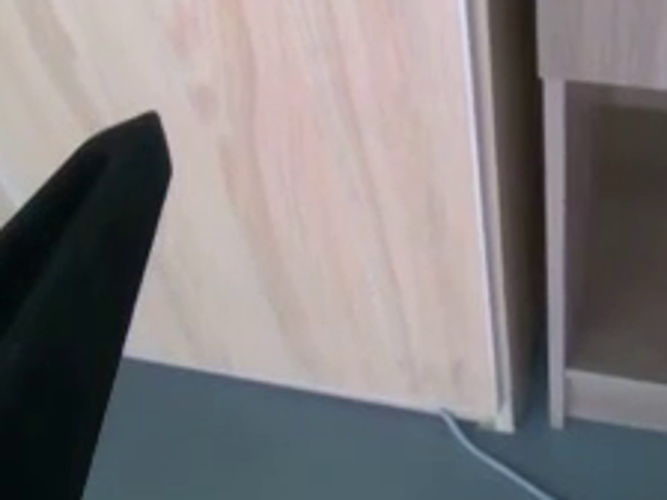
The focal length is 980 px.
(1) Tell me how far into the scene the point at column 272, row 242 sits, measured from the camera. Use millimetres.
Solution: 840mm
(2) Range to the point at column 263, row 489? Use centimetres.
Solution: 107cm
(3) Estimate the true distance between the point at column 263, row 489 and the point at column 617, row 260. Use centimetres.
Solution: 44cm
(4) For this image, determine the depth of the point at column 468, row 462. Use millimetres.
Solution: 1052mm
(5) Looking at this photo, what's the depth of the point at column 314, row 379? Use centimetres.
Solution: 103cm
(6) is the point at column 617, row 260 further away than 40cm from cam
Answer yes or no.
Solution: Yes
